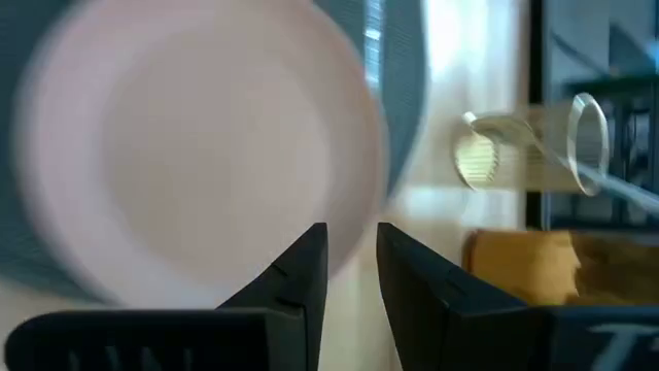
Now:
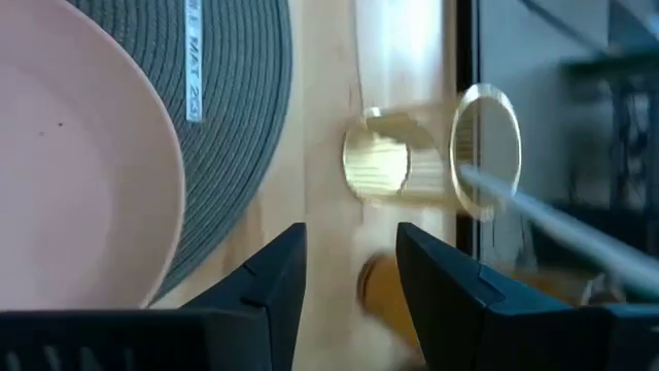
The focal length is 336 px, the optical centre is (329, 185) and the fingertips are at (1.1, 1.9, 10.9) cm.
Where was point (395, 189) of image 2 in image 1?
[489, 176]
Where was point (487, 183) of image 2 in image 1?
[581, 169]
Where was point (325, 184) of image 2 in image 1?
[443, 175]
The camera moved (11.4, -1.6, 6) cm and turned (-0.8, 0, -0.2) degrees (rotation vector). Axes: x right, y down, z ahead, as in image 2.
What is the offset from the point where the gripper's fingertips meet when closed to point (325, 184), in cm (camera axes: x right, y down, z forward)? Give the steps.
Match in image 1: (443, 175)
Lens distortion: small
Without the rotation = (443, 175) rotated by (0.8, 0, 0.2) degrees = (443, 171)
Disparity in x = 443 − 325 = 118 px
Pixels from centre = 443 − 329 = 114 px
Depth = (focal length × move right − pixels from centre × move ahead) / disparity = (336 × 11.4 − 114 × 6) / 118 = (3830.4 − 684) / 118 = 3146.4 / 118 = 26.7 cm
Right of the camera = (x − centre x) × depth / focal length = (325 − 329) × 26.7 / 336 = -0.3 cm
Down from the camera = (y − centre y) × depth / focal length = (184 − 185) × 26.7 / 336 = -0.1 cm
Offset = (right, down, depth) − fingertips = (-0.3, -0.1, 26.7) − (1.1, 1.9, 10.9) = (-1.4, -2.0, 15.8) cm
Between the fingers? no
